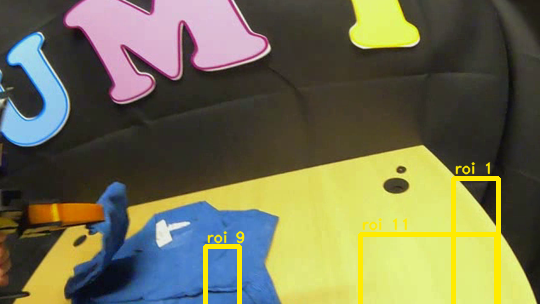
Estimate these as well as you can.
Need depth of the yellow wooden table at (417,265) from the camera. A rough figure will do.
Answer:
Approximately 33 cm.
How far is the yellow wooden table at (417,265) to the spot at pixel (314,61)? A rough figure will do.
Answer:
Approximately 43 cm.
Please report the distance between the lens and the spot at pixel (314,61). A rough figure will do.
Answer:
Approximately 50 cm.
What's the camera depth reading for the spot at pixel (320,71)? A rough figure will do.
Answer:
Approximately 51 cm.
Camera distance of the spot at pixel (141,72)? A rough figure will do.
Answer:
Approximately 50 cm.
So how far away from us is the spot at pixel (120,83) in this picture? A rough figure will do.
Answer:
Approximately 50 cm.
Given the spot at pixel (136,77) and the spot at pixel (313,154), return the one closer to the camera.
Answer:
The spot at pixel (136,77).
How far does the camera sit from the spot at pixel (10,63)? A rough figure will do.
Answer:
Approximately 42 cm.
